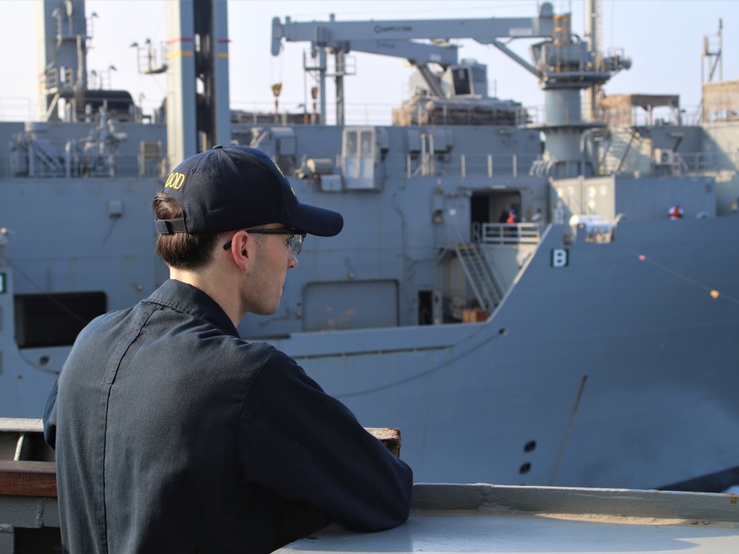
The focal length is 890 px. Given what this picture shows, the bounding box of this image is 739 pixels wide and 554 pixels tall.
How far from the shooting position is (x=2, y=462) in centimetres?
245

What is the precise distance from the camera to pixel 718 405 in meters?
14.7

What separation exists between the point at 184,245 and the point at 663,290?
42.4ft

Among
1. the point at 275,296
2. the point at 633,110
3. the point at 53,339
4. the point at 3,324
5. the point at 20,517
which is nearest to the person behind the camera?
the point at 275,296

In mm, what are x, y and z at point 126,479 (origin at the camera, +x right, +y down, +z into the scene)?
(-456, 381, 1669)

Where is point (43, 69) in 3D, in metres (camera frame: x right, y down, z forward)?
(-6.65, -4.24, 18.12)

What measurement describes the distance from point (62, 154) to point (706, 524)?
524 inches

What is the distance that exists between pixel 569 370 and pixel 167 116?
7.21m

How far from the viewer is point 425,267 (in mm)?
14445

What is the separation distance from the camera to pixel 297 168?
16.7 m

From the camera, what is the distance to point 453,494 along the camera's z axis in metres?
2.10

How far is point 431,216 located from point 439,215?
14cm

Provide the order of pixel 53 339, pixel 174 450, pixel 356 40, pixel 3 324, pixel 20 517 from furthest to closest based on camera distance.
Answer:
pixel 356 40, pixel 53 339, pixel 3 324, pixel 20 517, pixel 174 450

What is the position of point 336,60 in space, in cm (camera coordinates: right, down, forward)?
(-70, -459, 1882)

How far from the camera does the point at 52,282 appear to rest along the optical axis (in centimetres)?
1241

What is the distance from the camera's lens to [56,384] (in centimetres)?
195

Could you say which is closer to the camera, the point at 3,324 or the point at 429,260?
the point at 3,324

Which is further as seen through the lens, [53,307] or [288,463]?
[53,307]

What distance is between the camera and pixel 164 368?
1.63 meters

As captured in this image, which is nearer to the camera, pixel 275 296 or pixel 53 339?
pixel 275 296

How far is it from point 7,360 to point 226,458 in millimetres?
10366

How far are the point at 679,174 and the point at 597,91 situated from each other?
2.39m

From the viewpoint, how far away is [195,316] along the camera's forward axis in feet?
5.71
